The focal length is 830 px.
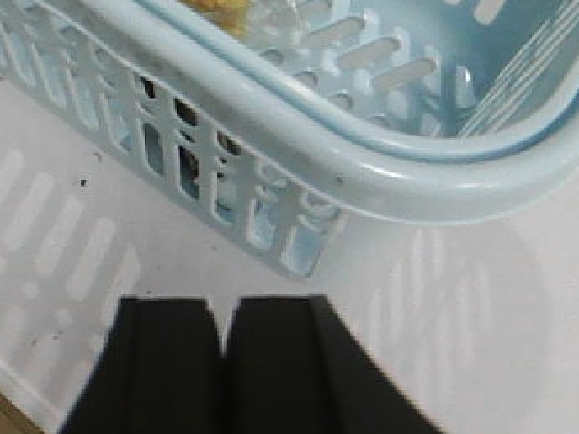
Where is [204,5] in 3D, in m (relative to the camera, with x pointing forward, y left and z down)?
(0.388, 0.040, -0.101)

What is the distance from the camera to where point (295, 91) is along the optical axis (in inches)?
8.30

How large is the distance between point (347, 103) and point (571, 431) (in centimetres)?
17.9

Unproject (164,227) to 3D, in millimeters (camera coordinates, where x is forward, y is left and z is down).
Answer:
(392, 59, 5)

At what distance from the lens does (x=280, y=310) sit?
0.11 metres

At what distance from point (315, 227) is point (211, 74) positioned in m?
0.11

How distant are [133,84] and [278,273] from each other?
0.430ft

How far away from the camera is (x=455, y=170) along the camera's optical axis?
208 mm

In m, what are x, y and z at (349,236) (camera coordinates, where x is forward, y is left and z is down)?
(0.302, -0.021, 0.007)

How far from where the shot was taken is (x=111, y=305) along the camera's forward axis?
37.5cm

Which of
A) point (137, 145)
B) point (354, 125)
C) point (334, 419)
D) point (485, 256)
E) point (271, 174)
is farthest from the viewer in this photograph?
point (485, 256)

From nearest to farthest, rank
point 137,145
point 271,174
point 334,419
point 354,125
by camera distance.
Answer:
point 334,419 → point 354,125 → point 271,174 → point 137,145

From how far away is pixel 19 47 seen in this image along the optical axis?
35.2 centimetres

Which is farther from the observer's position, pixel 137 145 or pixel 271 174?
pixel 137 145

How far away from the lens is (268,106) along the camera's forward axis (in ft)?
0.69

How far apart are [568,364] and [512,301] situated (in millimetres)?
35

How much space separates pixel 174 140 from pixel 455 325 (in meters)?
0.16

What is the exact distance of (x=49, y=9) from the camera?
23.1cm

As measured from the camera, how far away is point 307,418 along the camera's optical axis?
3.64 inches

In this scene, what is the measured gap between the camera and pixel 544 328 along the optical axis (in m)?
0.40

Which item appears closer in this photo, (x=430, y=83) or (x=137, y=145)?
(x=137, y=145)

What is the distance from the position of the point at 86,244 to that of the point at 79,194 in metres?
0.03

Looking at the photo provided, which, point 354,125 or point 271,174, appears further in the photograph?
point 271,174
